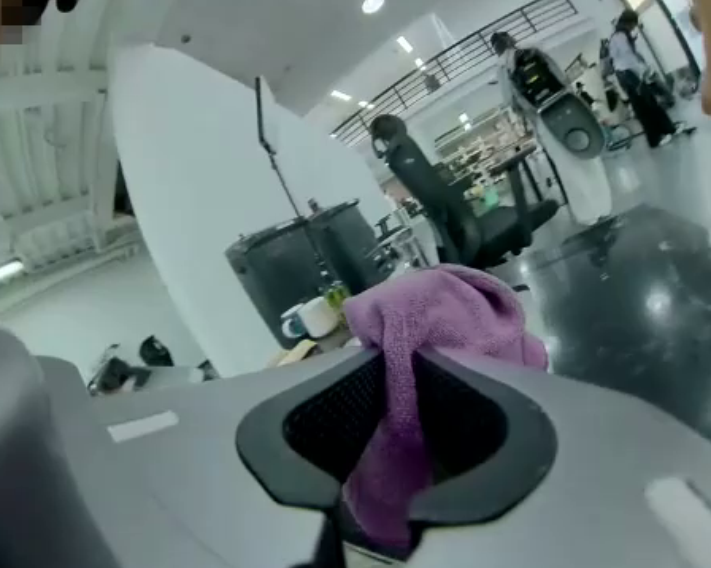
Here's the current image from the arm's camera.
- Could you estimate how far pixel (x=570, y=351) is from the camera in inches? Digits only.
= 8.1
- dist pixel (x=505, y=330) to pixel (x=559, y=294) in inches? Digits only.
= 11.0
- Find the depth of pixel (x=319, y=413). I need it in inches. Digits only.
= 3.2
